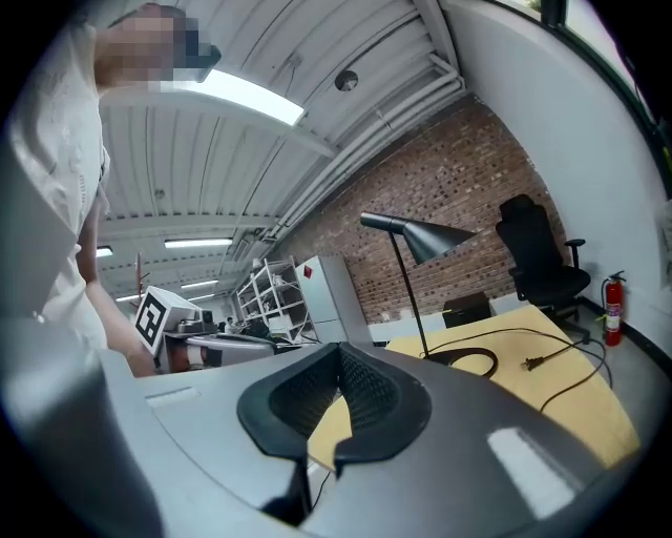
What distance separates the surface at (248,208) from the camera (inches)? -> Depth: 104.3 inches.
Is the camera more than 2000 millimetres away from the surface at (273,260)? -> yes
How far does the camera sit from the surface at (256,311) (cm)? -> The camera is 420.8 centimetres from the surface at (256,311).
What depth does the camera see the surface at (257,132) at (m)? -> It's 1.360 metres away.
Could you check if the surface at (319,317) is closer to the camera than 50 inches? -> no
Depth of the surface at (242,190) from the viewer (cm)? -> Looks like 215.0 centimetres.
